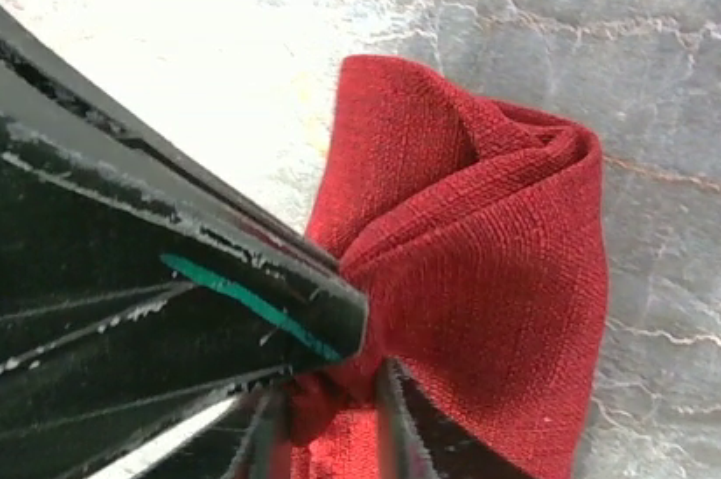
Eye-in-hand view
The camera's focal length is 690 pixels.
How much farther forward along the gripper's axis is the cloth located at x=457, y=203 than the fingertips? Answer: about 16 millimetres
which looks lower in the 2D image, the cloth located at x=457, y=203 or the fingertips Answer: the fingertips
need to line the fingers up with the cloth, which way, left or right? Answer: right
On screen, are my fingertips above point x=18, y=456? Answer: yes
